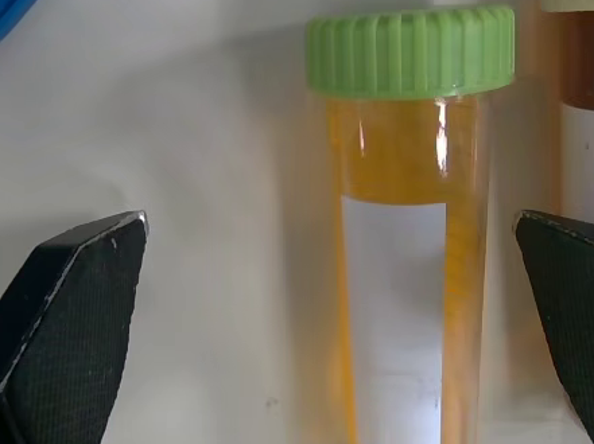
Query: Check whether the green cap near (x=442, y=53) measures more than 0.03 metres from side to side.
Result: no
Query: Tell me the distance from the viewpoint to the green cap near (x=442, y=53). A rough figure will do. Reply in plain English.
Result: 0.08 metres or so.
